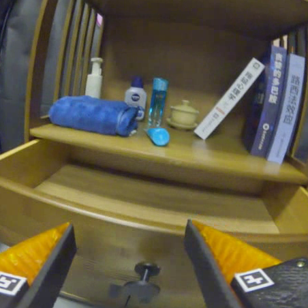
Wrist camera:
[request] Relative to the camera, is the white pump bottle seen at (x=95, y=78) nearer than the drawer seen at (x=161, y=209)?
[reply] Nope.
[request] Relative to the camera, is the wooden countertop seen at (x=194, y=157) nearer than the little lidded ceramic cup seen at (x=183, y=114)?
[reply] Yep.
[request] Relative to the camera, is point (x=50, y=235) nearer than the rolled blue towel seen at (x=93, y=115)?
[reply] Yep.
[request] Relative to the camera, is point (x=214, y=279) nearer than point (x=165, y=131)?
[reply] Yep.
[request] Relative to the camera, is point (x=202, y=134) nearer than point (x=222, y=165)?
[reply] Nope.
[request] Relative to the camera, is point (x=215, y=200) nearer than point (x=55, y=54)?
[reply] Yep.
